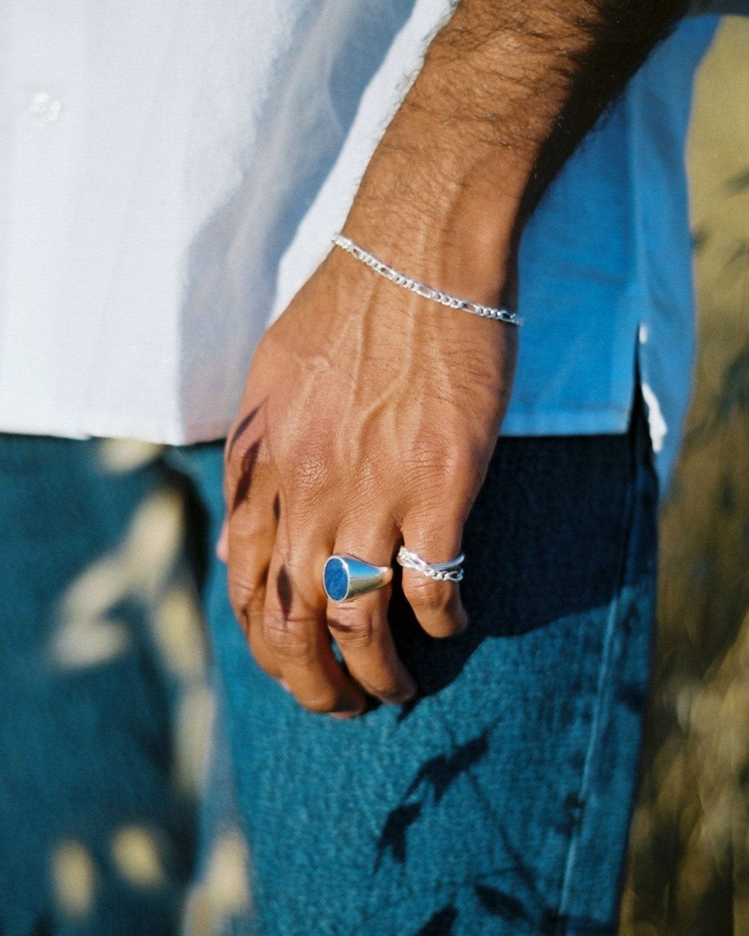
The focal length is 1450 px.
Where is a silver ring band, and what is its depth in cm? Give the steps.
Pixel: (431, 567)
Edges: (395, 557), (462, 573)
Size in the image = sqrt((462 - 395)^2 + (573 - 557)^2) = 69 px
Actual size: about 2.1 cm
Distance = focal length * actual size / size in the image = 1450 * 2.1 / 69 = 44.1 cm
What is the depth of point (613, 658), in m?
0.500
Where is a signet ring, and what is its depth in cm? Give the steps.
Pixel: (352, 576)
Edges: (322, 578), (391, 575)
Size in the image = sqrt((391 - 322)^2 + (578 - 575)^2) = 69 px
Actual size: about 2.2 cm
Distance = focal length * actual size / size in the image = 1450 * 2.2 / 69 = 46.2 cm
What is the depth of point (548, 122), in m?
0.450
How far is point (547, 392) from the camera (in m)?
0.486
